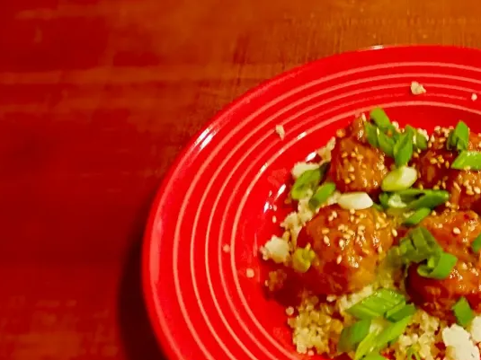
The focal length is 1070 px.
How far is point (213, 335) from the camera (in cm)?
47.5
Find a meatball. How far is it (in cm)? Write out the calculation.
Pixel: (466, 270)
Opposite edges: (449, 320), (469, 211)
Size in pixels = sqrt((469 - 449)^2 + (320 - 211)^2) = 111 px
Real size ≈ 5.2 cm
Distance from the camera = focal length * real size / size in pixels = 1070 * 5.2 / 111 = 50.1 cm
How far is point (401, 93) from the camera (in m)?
0.560
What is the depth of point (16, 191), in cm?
55.4
